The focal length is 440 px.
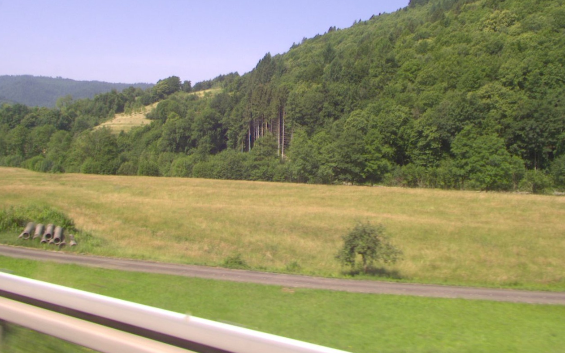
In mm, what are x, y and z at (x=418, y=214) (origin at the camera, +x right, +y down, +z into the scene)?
(20837, 5651, 70077)

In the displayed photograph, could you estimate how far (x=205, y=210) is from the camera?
66183mm

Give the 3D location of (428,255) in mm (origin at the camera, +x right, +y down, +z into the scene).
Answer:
(14440, 7533, 45491)

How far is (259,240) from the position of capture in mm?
51037

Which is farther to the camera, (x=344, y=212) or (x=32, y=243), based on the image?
(x=344, y=212)

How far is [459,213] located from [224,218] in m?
36.8

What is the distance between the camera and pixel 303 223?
56415mm

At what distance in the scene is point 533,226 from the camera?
59.4 m

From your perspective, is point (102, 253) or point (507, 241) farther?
point (507, 241)

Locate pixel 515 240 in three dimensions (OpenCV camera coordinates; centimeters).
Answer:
(2546, 674, 5063)

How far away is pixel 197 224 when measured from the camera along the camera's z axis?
5816 centimetres

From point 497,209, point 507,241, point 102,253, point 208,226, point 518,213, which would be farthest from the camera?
point 497,209

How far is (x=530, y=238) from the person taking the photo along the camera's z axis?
50.7 m

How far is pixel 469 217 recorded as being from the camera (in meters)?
68.9

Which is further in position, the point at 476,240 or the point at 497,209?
the point at 497,209

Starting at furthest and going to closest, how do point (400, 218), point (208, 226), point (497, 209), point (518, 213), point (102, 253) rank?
point (497, 209)
point (518, 213)
point (400, 218)
point (208, 226)
point (102, 253)

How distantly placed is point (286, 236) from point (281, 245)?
3.57 meters

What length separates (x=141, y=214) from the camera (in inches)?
2509

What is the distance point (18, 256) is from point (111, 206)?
121 feet

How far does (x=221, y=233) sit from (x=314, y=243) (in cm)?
1213

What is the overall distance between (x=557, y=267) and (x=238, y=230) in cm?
3313

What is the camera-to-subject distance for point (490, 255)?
148ft

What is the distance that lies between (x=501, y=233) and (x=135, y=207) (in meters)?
51.3
